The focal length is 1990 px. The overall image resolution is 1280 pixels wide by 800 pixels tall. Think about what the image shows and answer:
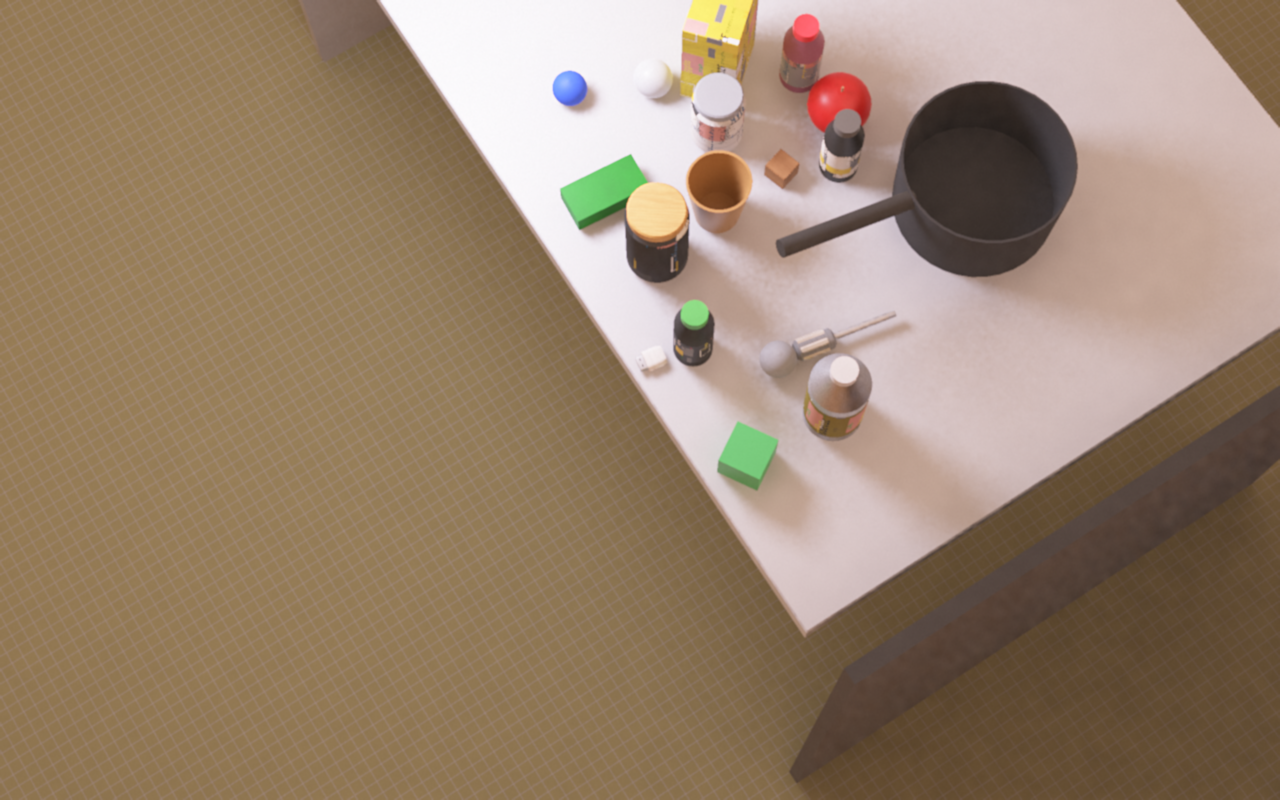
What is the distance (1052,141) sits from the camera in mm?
2303

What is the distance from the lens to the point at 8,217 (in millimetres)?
3187

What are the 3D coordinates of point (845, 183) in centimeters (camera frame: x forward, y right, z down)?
(236.1, 24.4, -25.8)

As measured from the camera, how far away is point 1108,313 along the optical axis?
90.93 inches

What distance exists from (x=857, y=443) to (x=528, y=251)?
40.67 inches

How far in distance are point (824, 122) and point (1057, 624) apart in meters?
1.011

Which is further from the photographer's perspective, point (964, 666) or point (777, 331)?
point (964, 666)

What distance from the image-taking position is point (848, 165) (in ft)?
7.598

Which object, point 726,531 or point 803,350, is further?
point 726,531

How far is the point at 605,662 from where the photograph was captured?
2.965m

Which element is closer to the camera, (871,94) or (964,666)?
(871,94)

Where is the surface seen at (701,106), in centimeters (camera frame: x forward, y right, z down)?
(227.9, 7.1, -33.7)

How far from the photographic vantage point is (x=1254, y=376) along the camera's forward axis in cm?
309.0

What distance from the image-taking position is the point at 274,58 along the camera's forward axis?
128.64 inches

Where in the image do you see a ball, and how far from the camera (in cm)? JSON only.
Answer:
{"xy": [569, 88], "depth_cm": 235.7}

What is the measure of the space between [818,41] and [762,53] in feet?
0.407

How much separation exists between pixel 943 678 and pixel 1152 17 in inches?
37.46

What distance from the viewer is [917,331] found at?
2.305 metres
